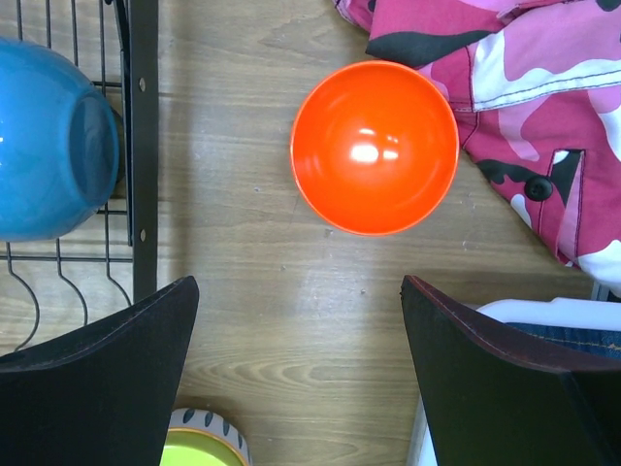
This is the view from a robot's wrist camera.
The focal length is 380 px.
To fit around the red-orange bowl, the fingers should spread 11.1 cm.
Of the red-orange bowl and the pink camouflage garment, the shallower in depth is the pink camouflage garment.
